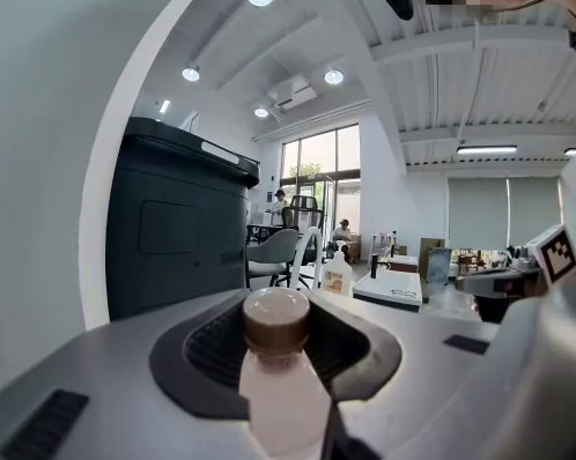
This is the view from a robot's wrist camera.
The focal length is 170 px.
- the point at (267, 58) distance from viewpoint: 3.318 meters
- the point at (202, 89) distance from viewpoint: 4.078 meters
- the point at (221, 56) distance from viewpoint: 3.126 meters
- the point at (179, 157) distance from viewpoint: 0.339 meters
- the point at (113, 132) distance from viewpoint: 0.163 meters
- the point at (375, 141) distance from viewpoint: 4.472 meters
